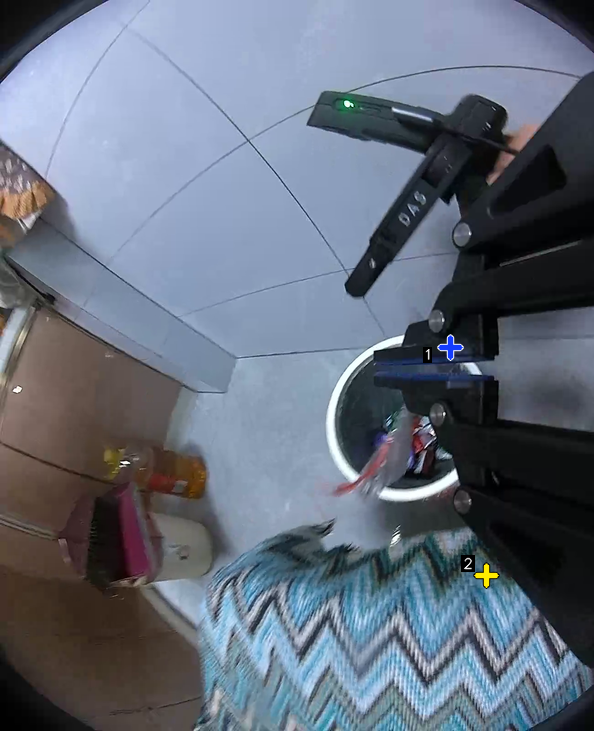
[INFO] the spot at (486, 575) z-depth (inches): 4.4
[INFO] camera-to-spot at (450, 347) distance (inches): 3.0
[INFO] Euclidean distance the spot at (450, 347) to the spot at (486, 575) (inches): 6.1
